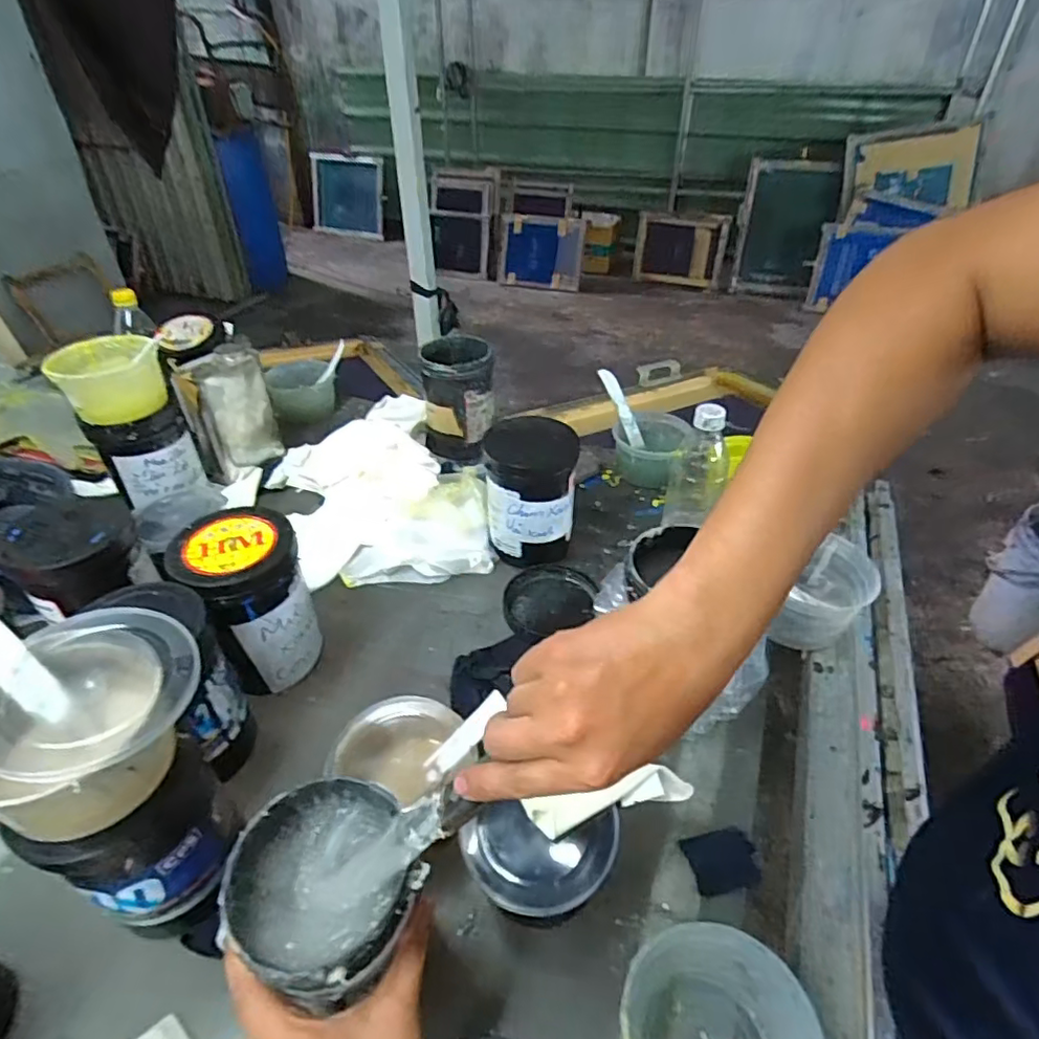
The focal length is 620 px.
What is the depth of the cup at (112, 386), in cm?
76.4
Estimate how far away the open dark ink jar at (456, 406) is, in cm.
96.7
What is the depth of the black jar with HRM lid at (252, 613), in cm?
61.9
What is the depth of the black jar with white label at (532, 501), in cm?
76.3
